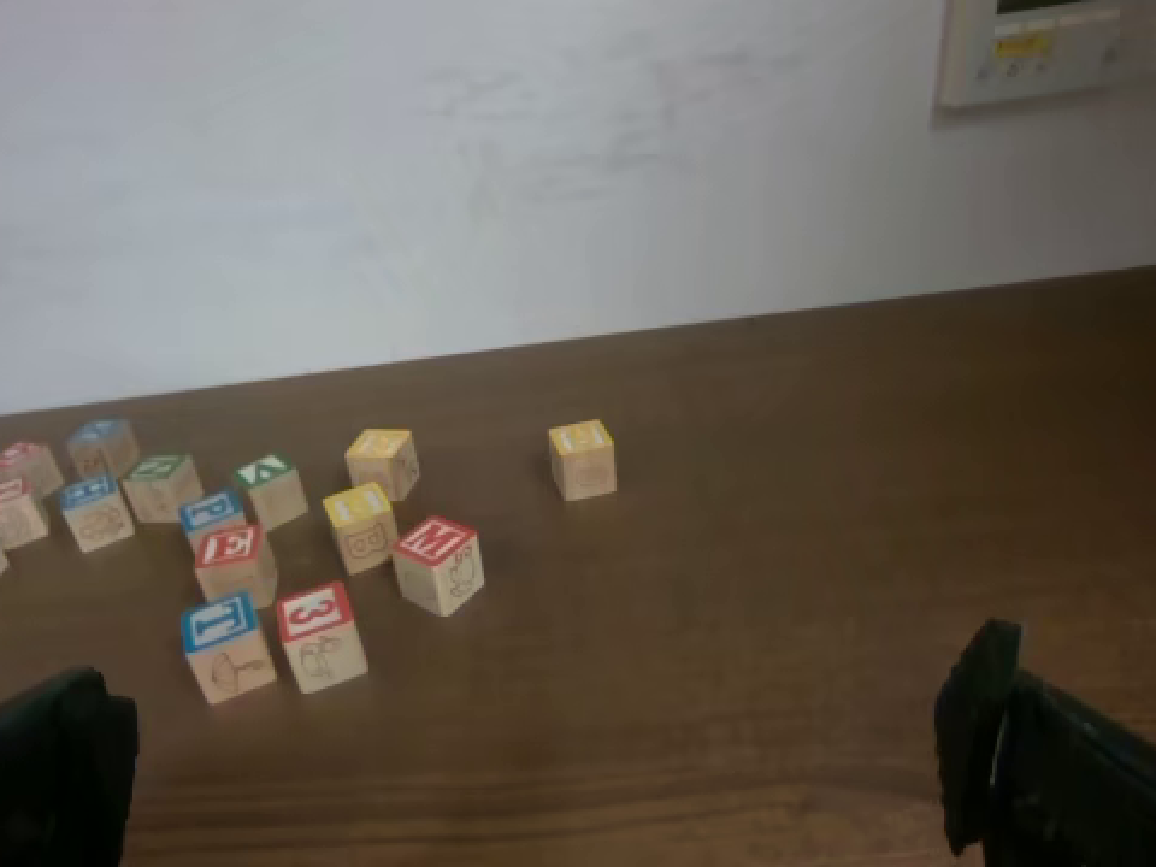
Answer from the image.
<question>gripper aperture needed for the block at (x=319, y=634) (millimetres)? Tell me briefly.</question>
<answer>29 millimeters or so.</answer>
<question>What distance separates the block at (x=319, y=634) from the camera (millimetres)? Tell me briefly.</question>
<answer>About 322 millimeters from the camera.</answer>
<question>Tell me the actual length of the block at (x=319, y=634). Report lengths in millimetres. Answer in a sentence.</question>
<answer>It's about 41 millimeters long.</answer>
